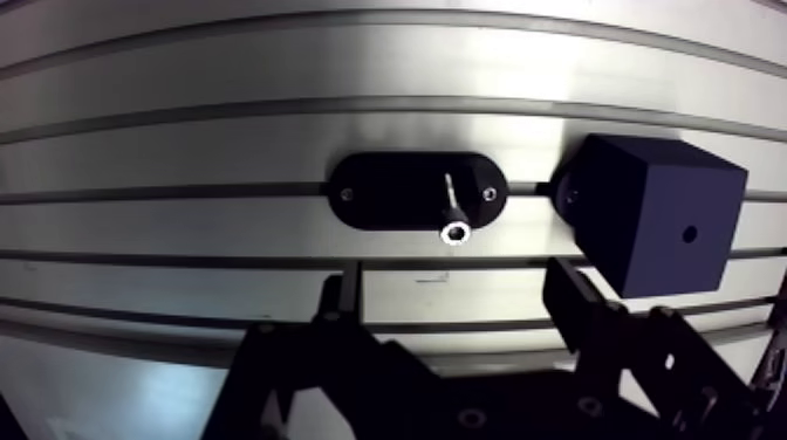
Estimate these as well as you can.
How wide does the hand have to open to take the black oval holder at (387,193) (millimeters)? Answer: Roughly 44 mm.
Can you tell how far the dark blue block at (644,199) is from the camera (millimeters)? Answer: Somewhere near 189 mm.
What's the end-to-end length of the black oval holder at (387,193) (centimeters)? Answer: It comes to about 10.4 cm.
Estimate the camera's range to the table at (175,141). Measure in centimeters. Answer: I'd estimate 25.6 cm.
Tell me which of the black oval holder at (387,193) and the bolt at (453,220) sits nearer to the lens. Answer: The bolt is closest.
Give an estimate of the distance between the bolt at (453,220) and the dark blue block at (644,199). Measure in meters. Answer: They're about 0.096 m apart.
